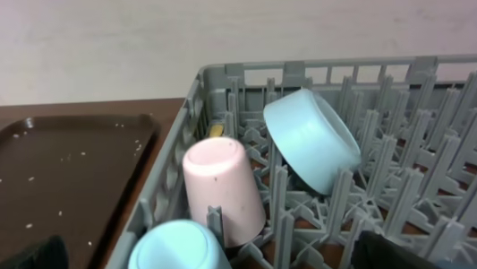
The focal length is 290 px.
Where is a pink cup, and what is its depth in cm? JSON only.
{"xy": [218, 175], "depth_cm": 23.8}
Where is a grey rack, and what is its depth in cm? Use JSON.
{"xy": [417, 116], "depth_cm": 31.7}
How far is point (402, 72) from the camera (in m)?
0.466
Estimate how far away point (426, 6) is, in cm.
48.7
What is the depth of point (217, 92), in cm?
49.0
